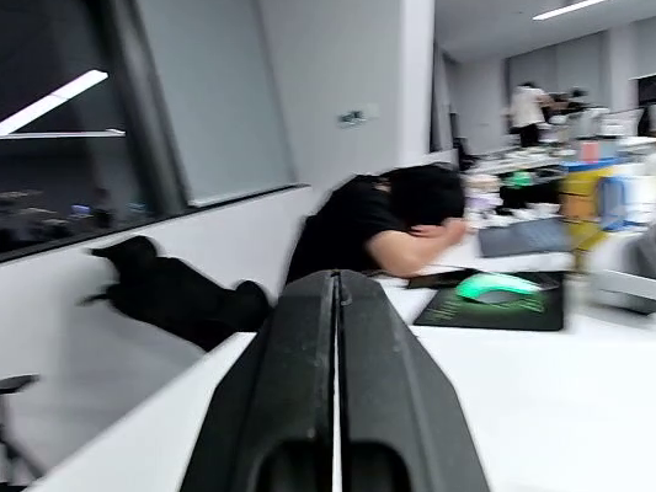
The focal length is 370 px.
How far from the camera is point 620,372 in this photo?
41.4 cm

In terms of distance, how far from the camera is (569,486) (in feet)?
0.966

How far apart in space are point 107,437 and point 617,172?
34.46 inches

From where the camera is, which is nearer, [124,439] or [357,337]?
[357,337]

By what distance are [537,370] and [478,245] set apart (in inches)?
25.12

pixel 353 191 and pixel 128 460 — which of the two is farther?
pixel 353 191

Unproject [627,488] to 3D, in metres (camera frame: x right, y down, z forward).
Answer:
(0.234, 0.190, 0.281)

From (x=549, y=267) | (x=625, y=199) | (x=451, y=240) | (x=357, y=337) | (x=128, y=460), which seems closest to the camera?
(x=357, y=337)

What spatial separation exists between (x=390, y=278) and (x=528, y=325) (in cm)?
38.8

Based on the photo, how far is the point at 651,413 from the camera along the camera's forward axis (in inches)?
13.67

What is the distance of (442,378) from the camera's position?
6.1cm

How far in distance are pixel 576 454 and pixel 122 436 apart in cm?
51.4

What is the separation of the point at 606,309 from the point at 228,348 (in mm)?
621

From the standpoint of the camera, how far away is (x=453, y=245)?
107.2 centimetres

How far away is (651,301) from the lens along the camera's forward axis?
0.501 meters

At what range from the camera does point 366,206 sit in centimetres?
102.7

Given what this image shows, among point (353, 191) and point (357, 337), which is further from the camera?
point (353, 191)

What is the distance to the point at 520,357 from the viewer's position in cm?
48.5

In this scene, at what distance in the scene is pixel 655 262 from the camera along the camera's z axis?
19.30 inches

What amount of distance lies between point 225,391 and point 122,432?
0.543 m

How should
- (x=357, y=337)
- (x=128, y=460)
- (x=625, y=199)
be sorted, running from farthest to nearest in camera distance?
1. (x=625, y=199)
2. (x=128, y=460)
3. (x=357, y=337)

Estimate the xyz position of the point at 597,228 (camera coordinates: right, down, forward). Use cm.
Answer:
(48.2, -3.2, 66.7)

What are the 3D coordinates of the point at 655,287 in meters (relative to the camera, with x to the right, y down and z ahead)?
(0.423, 0.053, 0.477)
